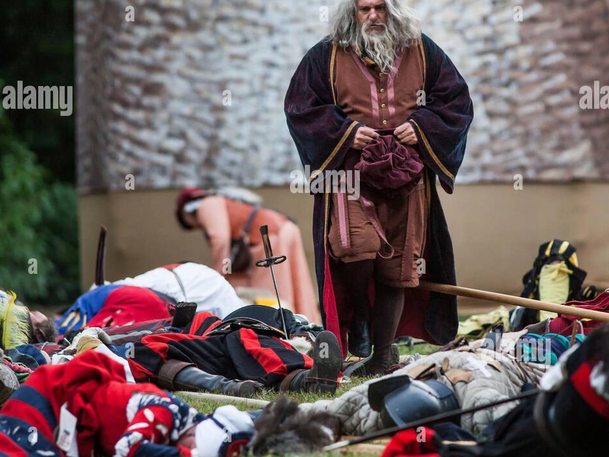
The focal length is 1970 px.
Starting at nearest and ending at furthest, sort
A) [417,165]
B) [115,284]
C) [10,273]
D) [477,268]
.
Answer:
[417,165] < [115,284] < [477,268] < [10,273]

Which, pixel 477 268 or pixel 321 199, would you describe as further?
pixel 477 268

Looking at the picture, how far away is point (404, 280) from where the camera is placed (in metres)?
8.91

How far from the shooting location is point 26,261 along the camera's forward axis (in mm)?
22866

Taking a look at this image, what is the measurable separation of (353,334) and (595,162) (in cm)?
885

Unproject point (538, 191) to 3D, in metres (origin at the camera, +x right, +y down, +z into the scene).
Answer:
(2.08, -0.33, 17.57)

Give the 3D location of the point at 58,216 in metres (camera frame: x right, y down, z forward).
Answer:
(-3.07, -0.15, 24.63)

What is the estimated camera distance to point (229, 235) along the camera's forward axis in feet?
48.3

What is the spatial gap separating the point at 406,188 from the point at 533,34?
8.97 metres

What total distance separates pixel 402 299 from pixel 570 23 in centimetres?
912

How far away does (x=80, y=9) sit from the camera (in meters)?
19.2

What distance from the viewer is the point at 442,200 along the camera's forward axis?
17362mm

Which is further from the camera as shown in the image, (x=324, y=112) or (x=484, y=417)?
(x=324, y=112)

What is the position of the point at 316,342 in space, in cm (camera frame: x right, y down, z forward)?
(5, 46, 803)

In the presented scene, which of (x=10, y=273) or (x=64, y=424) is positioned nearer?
(x=64, y=424)

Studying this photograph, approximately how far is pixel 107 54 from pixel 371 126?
33.0 ft

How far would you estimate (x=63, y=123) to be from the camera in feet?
88.6

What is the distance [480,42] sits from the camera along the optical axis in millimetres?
17394

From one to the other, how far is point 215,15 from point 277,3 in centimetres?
68

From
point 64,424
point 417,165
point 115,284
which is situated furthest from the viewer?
point 115,284

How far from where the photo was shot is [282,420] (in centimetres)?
608

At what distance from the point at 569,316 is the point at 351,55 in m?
1.63

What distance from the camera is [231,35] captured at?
18.1 metres
